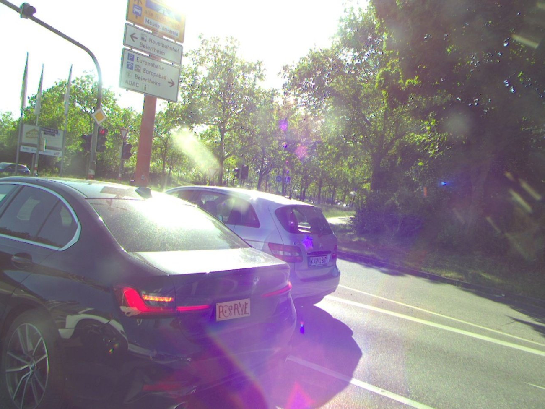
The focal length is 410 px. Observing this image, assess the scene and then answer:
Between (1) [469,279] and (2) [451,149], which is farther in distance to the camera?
(2) [451,149]

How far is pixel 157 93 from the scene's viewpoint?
13.4 metres

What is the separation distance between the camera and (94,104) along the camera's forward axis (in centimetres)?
3887

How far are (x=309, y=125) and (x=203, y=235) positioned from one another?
27.9 metres

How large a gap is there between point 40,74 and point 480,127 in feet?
123

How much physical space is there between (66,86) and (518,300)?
36.9 meters

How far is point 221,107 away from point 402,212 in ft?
71.6

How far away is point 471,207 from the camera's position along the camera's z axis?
13.1 meters

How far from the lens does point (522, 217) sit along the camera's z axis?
12.9m

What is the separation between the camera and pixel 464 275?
11006mm

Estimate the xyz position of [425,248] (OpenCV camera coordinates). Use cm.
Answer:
(538, 149, 1436)

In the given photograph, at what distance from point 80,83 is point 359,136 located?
27.8m

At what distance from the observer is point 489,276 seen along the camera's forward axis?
11.3 metres

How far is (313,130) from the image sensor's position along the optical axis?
2979cm

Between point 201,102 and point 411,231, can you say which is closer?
point 411,231

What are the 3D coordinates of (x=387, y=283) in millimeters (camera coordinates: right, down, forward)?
(2707, 1780, 9630)

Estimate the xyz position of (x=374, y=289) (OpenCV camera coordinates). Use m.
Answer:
(2.14, 1.71, 8.62)

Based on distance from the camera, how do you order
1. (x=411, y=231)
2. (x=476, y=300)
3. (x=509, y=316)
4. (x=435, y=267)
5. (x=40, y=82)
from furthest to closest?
(x=40, y=82) > (x=411, y=231) > (x=435, y=267) > (x=476, y=300) > (x=509, y=316)

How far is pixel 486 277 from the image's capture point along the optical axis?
11.1 meters

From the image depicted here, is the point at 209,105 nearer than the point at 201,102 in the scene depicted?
No

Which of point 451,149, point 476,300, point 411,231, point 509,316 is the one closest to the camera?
point 509,316

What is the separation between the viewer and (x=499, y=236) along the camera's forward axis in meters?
12.7

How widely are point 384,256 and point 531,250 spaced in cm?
423
